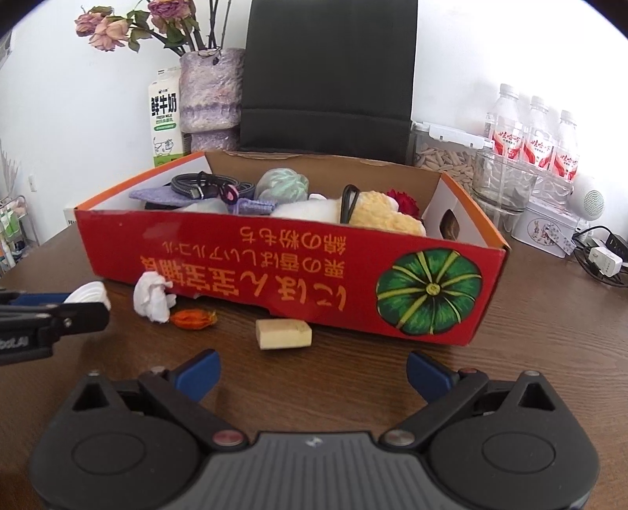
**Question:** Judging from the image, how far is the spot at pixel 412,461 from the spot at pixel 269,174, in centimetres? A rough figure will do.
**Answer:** 32 centimetres.

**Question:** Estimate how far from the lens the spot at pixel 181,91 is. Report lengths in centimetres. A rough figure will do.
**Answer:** 38 centimetres.

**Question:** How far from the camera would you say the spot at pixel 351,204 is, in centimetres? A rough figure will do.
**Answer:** 22 centimetres.

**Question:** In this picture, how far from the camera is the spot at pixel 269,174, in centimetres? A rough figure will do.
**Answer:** 31 centimetres.

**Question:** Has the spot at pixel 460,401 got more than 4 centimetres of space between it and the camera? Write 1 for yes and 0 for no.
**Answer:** 1

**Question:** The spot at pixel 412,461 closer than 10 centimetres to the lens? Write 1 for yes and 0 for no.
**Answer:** 1

